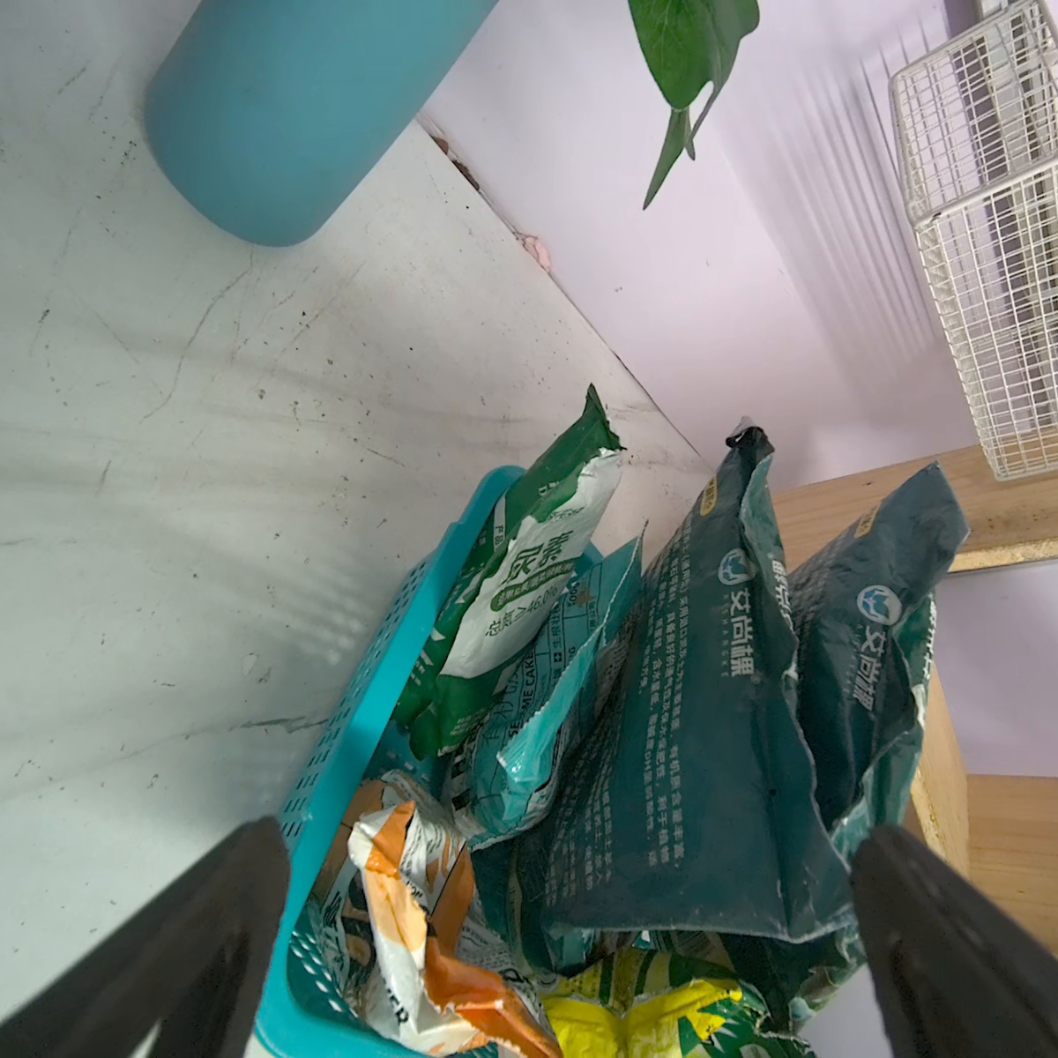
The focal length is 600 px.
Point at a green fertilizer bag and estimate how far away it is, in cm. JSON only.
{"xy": [543, 519], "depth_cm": 23.8}
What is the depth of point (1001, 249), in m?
0.483
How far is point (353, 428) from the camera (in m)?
0.388
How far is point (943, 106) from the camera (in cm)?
41.6
